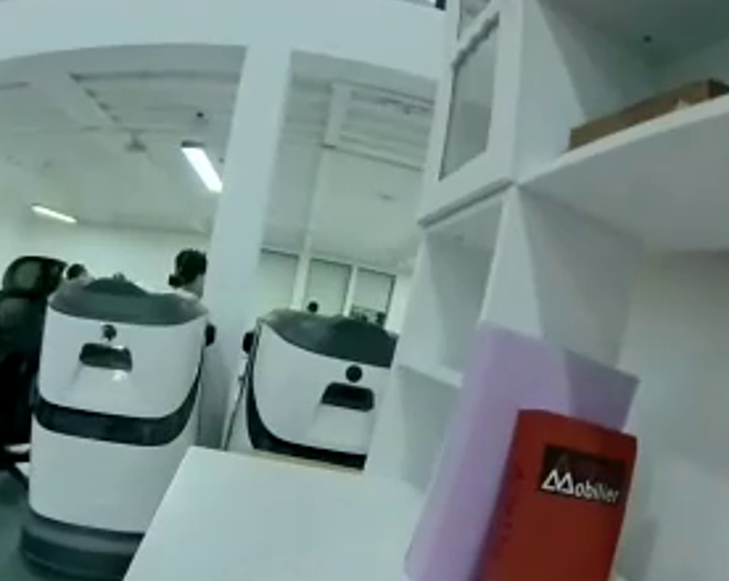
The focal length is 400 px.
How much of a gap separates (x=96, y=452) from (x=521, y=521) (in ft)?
3.900

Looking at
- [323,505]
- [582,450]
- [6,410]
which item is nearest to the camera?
[582,450]

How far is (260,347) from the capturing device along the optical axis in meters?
1.309

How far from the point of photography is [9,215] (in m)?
3.757

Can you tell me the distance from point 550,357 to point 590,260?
154 mm

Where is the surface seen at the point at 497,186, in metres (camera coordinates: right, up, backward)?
(0.169, 0.135, -0.544)

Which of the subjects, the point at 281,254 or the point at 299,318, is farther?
the point at 281,254

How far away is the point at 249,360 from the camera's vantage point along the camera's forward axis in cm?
137.6

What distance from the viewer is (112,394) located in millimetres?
1013

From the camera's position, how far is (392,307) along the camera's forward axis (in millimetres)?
4596

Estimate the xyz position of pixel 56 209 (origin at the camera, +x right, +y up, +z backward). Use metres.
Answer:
(-3.295, 1.159, -3.806)

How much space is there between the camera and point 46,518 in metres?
0.891

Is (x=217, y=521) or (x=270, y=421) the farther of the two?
(x=270, y=421)

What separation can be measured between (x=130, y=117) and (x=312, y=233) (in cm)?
205.5

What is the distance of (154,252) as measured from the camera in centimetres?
414.7

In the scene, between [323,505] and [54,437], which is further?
[54,437]

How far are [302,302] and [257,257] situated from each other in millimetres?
2468

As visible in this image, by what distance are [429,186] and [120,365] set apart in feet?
3.131

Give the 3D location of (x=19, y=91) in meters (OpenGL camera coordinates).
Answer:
(-2.242, 1.655, -2.248)

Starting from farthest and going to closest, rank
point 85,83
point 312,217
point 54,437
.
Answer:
point 312,217 > point 85,83 > point 54,437

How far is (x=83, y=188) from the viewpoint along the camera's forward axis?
384.3 cm

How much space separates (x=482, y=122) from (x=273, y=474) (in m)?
0.662

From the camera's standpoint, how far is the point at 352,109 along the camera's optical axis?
2.768m
